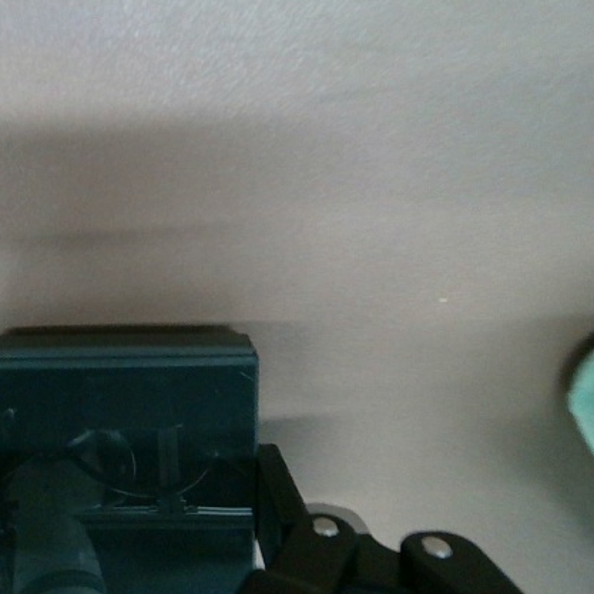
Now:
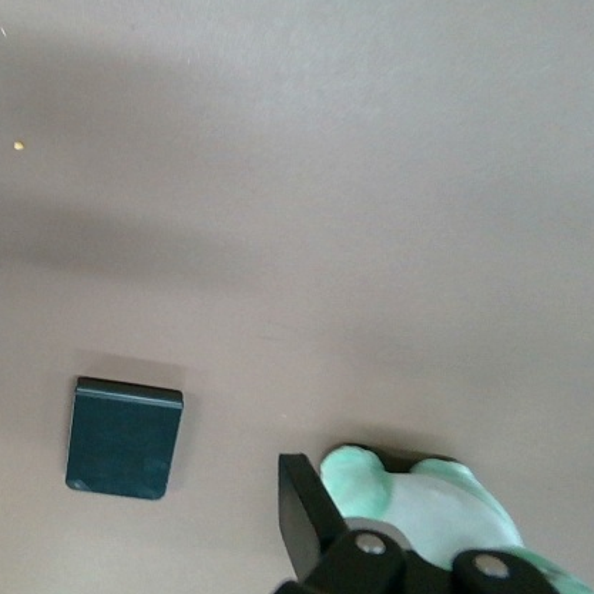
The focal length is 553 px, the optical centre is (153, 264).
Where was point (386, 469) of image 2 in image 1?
out of view
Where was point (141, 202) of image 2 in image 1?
out of view
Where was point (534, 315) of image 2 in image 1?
out of view
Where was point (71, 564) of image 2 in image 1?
out of view
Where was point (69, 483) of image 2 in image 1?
out of view
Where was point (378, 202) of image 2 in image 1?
out of view
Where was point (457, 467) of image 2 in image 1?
out of view
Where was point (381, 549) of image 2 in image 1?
on the gripper
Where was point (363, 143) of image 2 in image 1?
out of view
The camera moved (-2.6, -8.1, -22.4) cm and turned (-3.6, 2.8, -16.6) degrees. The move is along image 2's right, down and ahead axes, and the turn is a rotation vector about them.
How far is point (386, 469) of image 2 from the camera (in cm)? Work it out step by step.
Match in image 1: out of view, so can't triangulate
Estimated depth ≈ 38.7 cm
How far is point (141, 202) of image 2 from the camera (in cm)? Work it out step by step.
Match in image 1: out of view, so can't triangulate
Estimated depth ≈ 32.6 cm
